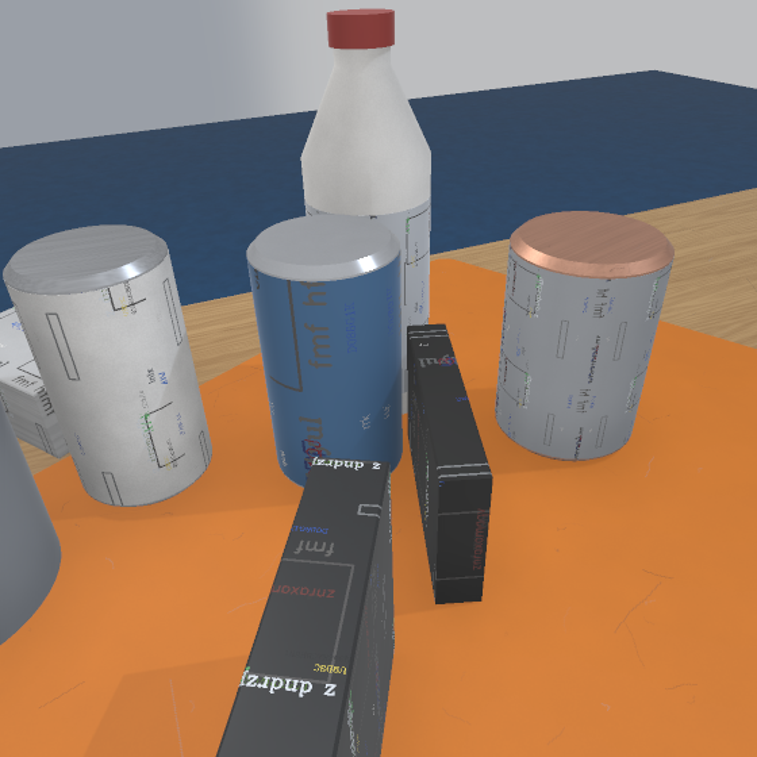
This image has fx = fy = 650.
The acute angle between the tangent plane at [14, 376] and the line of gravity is 89 degrees.
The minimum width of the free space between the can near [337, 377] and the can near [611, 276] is 5.5 cm.
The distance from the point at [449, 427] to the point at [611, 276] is 9.7 cm.
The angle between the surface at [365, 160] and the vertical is 25 degrees.
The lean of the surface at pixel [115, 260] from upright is 89 degrees.
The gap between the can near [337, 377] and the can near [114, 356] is 3.4 cm.
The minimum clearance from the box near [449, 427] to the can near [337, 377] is 0.4 cm.
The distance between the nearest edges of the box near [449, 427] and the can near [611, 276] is 3.1 cm.
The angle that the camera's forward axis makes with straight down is 56 degrees.
